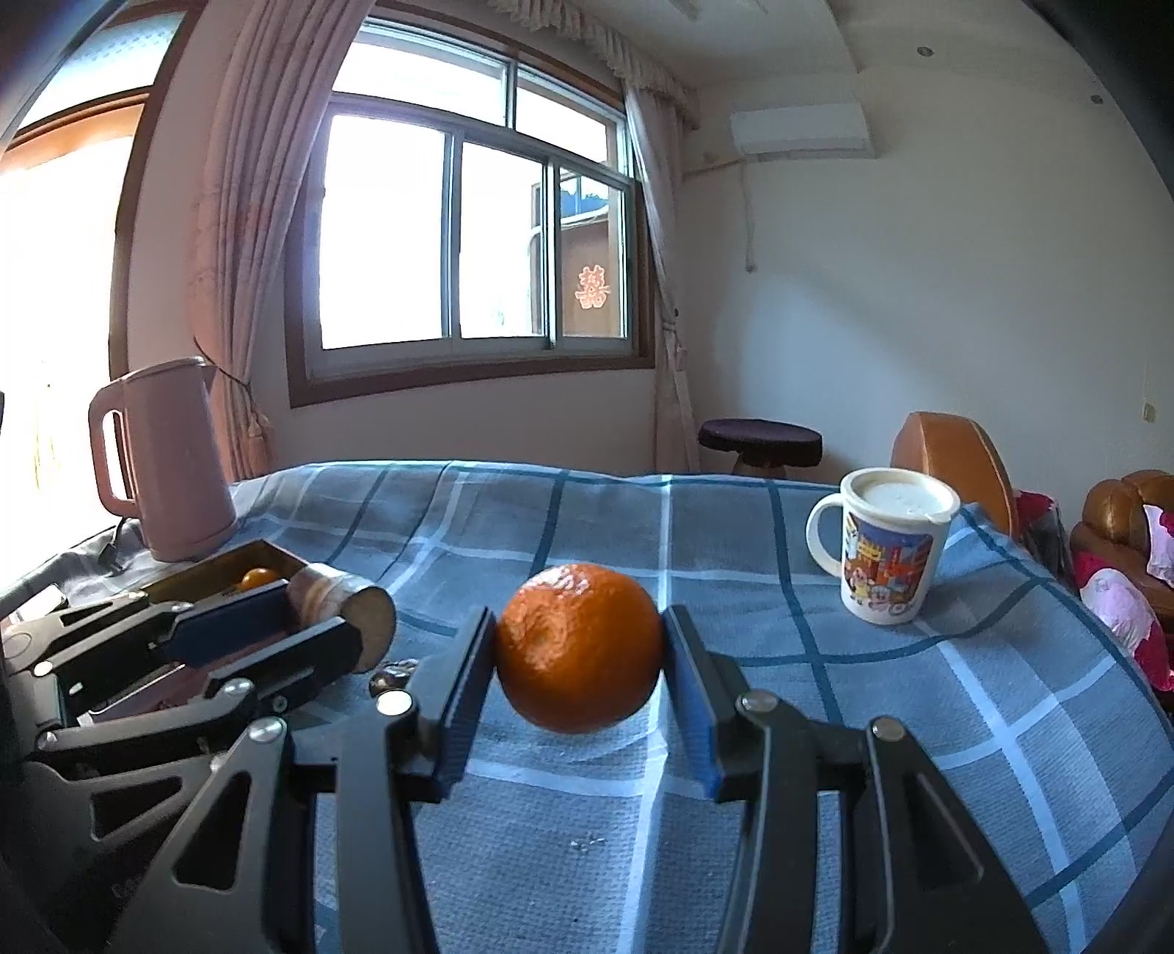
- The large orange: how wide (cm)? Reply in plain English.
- From the image, the width of the large orange is estimated at 4.1 cm.
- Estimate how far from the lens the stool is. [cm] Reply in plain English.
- The camera sees the stool at a depth of 189.1 cm.
